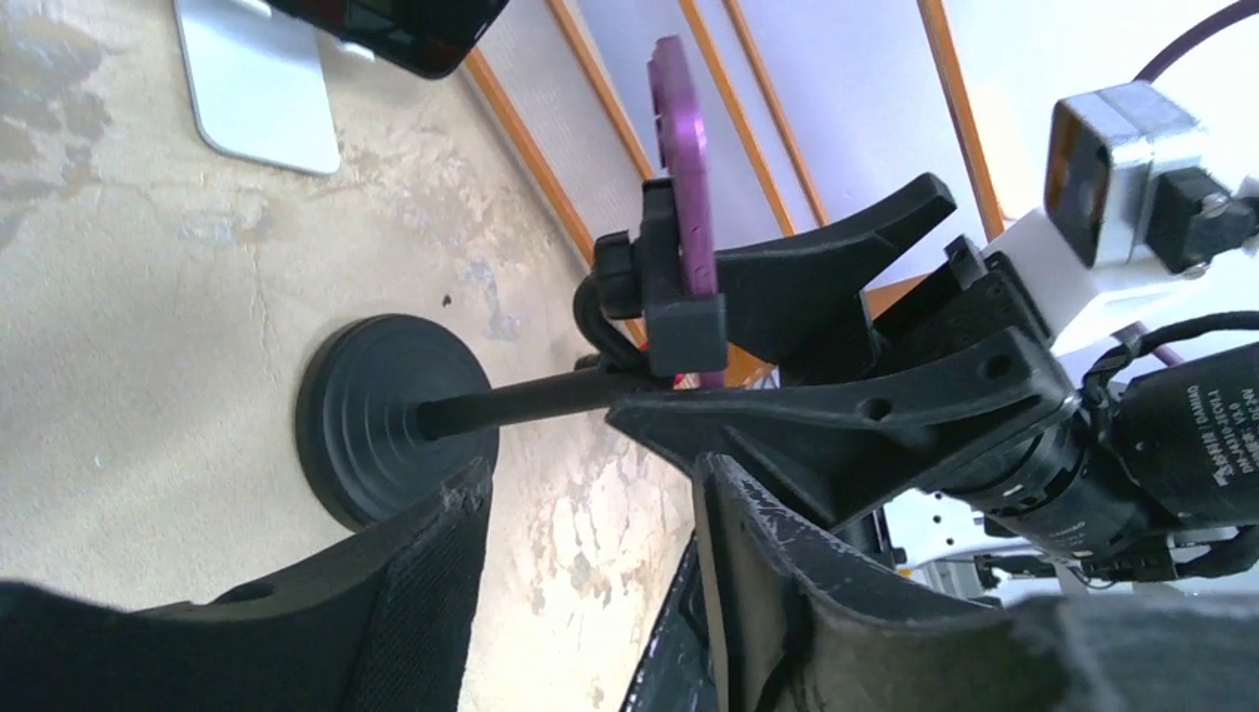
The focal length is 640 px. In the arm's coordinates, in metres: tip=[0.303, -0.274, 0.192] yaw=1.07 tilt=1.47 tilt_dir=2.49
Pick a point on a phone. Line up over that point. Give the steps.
Phone: at (422, 33)
Going straight down, the gripper lands at: (218, 576)
Error right in the image ≈ -0.023 m (measured in the arm's xy plane; from this camera angle, the point appears right of the landing spot)
Error up in the image ≈ 0.248 m
Image right, in the arm's axes = (cos(yaw), sin(yaw)) = (cos(1.07), sin(1.07)) = (0.480, 0.877)
Image up, in the arm's axes = (-sin(yaw), cos(yaw)) = (-0.877, 0.480)
Move = error right × image right + error up × image up = -0.023 × (0.480, 0.877) + 0.248 × (-0.877, 0.480) = (-0.229, 0.099) m
New position = tip + move = (0.303, -0.274) + (-0.229, 0.099) = (0.074, -0.175) m
Length of the move = √((-0.229)² + 0.099²) = 0.249 m
Lined up already (within 0.02 m)? 0.249 ≥ 0.02, so no
